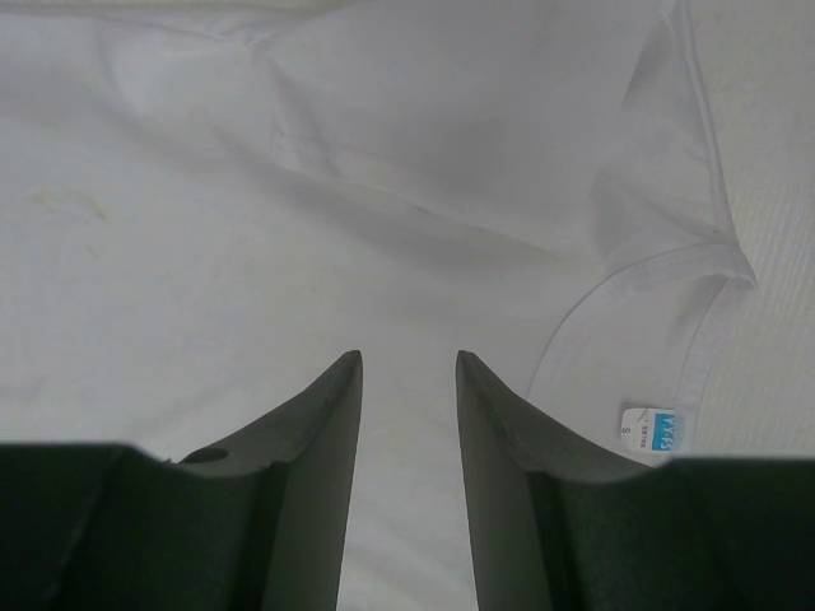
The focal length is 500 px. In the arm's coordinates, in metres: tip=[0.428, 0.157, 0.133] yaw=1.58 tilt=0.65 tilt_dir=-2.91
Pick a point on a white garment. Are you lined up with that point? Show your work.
White garment: pixel (247, 196)
Spot straight below the gripper: (442, 291)
Error right in the picture: about -0.105 m
Error up in the picture: about 0.048 m
Picture right, in the arm's axes = (cos(yaw), sin(yaw)) = (cos(1.58), sin(1.58)) = (-0.009, 1.000)
Picture up, in the arm's axes = (-sin(yaw), cos(yaw)) = (-1.000, -0.009)
Move = error right * picture right + error up * picture up = -0.105 * (-0.009, 1.000) + 0.048 * (-1.000, -0.009) = (-0.047, -0.105) m
Goal = tip + move = (0.428, 0.157) + (-0.047, -0.105) = (0.381, 0.052) m
Length of the move = sqrt((-0.047)^2 + (-0.105)^2) = 0.115 m
Lined up (within 0.02 m)? 0.115 >= 0.02, so no
